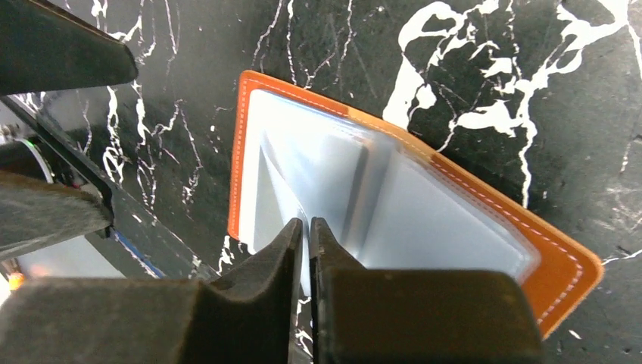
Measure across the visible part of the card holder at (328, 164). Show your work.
True size ~ 17.1 cm
Opposite edges: (233, 154), (595, 284)
Size in pixels = sqrt((595 - 233)**2 + (284 - 154)**2) = 385 px
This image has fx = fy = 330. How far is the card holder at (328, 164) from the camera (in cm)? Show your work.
Distance = focal length * true size / size in pixels = 330 * 17.1 / 385 = 14.7 cm
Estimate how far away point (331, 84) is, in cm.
14.1
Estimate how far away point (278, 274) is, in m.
0.082
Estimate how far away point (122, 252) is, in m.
0.335
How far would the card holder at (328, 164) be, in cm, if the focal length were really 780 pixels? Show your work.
Distance = focal length * true size / size in pixels = 780 * 17.1 / 385 = 34.6 cm
